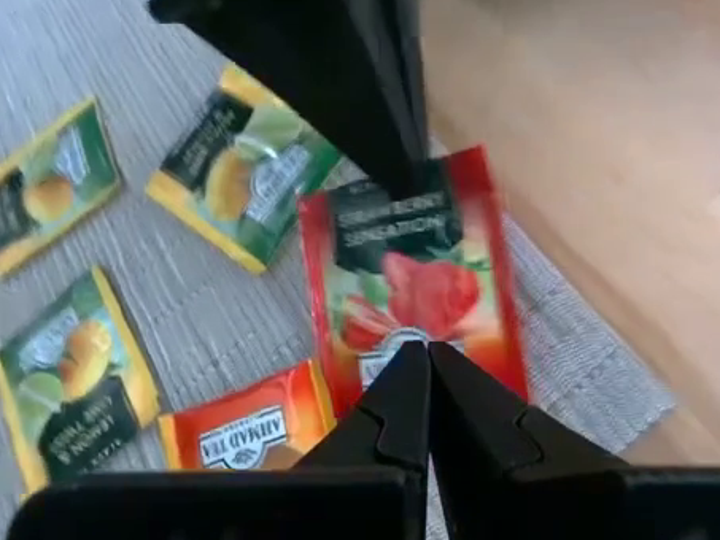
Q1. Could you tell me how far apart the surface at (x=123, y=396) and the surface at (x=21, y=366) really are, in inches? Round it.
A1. 2 in

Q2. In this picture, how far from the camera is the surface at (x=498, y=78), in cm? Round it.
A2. 17 cm

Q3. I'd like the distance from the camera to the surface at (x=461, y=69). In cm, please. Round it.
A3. 18 cm

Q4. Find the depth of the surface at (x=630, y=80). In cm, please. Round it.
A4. 16 cm

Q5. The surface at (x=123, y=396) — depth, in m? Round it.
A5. 0.19 m

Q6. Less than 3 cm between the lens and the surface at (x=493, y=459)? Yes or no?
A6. No

